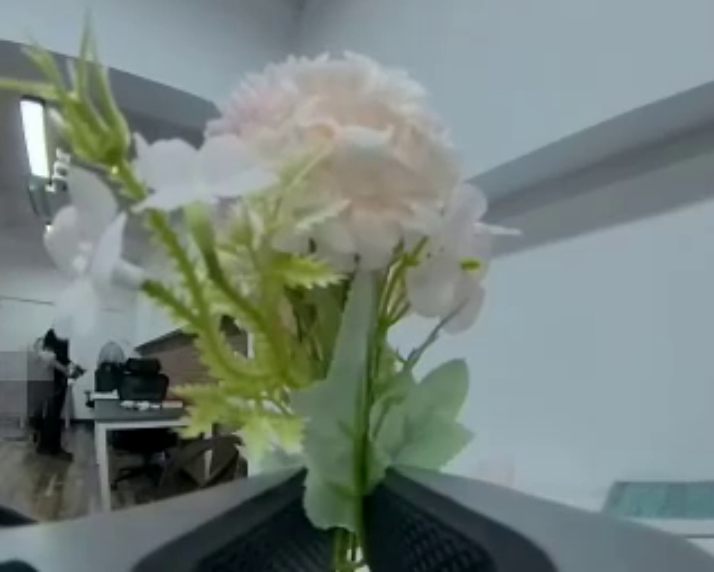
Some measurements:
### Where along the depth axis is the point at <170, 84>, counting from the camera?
About 115.6cm from the camera.

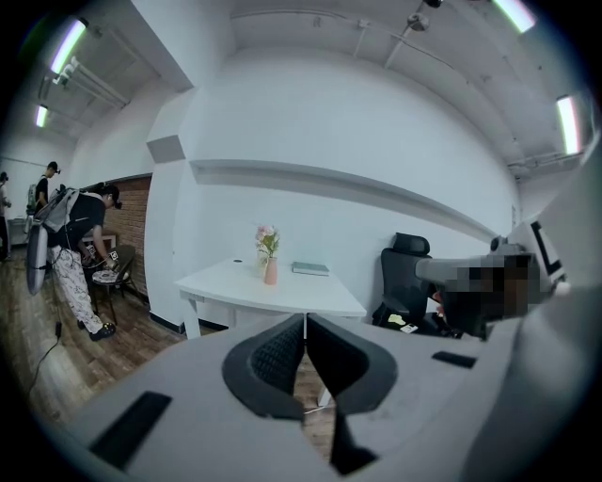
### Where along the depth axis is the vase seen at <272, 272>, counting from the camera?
About 66.7cm from the camera.

